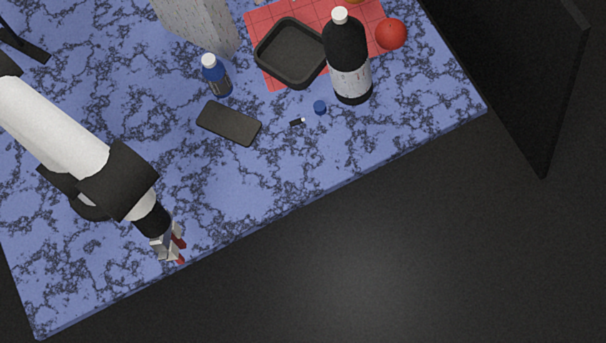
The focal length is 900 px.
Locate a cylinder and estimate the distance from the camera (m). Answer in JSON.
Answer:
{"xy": [319, 107], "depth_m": 1.966}

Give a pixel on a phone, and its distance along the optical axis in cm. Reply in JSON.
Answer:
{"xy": [229, 123], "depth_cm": 199.7}

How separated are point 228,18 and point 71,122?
1.807ft

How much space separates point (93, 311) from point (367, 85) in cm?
75.5

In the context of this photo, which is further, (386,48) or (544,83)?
(544,83)

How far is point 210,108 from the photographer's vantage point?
2.019 meters

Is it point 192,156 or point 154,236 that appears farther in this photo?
point 192,156

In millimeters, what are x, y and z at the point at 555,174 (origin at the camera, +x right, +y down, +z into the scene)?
(717, 9, 2553)

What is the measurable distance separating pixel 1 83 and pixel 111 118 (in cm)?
55.3

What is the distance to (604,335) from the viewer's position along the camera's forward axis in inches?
93.29

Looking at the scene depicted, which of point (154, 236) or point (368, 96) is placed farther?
point (368, 96)

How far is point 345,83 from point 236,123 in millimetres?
274

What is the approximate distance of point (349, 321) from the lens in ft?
8.129

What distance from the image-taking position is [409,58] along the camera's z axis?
200.6 cm

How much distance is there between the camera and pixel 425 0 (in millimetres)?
2775

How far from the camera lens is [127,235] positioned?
1940 mm

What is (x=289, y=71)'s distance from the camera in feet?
6.664

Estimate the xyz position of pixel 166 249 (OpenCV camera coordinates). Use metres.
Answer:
(-0.253, 0.143, 1.665)

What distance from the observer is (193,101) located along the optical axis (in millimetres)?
2041
